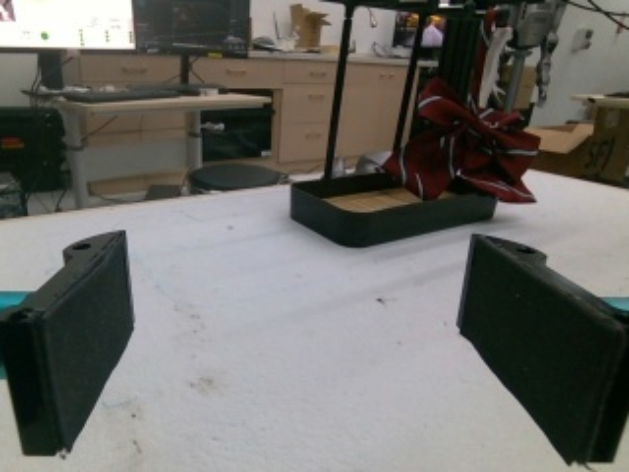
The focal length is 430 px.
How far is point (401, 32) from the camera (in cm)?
322.1
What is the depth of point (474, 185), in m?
0.404
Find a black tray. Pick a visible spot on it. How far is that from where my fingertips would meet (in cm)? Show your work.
Where the fingertips would meet: pixel (290, 264), depth ≈ 11.4 cm
Black tray: pixel (370, 227), depth ≈ 33.5 cm
Forward = object depth − fingertip depth = 33.5 − 11.4 = 22.1 cm
Right of the fingertips ≈ 8.2 cm
Down from the fingertips ≈ -1.5 cm
Total distance = √(forward² + right² + down²) = √(22.1² + 8.2² + (-1.5)²) = 23.6 cm
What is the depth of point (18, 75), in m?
2.602
